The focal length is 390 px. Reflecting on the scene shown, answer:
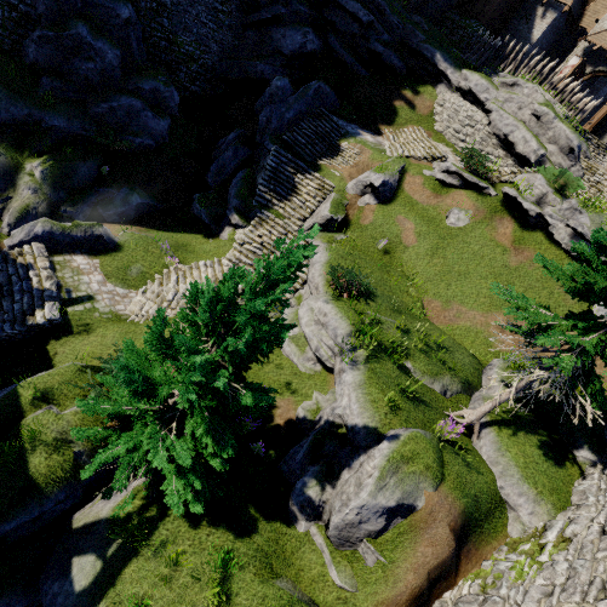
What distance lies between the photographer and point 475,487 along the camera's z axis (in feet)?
32.1

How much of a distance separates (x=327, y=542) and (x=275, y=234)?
1347cm

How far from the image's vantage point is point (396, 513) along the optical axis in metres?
9.00

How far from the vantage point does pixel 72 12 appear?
1805cm

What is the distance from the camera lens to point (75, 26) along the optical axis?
697 inches

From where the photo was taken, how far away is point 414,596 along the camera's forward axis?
875 cm

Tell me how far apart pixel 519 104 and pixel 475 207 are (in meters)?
9.75

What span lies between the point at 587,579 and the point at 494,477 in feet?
10.5

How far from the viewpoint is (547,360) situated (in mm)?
9030

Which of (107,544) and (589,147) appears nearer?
(107,544)

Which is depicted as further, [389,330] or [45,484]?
[389,330]

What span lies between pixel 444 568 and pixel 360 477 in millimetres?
2560

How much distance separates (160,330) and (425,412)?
25.9 ft

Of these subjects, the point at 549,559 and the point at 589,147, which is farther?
the point at 589,147

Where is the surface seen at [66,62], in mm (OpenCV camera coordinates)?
(-11991, -12159, 18424)

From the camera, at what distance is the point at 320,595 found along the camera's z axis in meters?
9.06

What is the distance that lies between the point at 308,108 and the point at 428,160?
8106 millimetres

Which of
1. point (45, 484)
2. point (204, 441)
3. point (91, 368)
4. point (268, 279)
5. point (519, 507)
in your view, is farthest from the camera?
point (91, 368)

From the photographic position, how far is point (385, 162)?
22097mm

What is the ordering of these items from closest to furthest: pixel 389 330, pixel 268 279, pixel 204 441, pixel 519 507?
1. pixel 268 279
2. pixel 204 441
3. pixel 519 507
4. pixel 389 330

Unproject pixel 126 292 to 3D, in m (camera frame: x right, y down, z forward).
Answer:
(-7.34, -0.46, 15.40)

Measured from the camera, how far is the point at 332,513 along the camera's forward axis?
29.6ft

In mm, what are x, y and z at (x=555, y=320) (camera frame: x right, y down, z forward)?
(6030, 399, 9960)
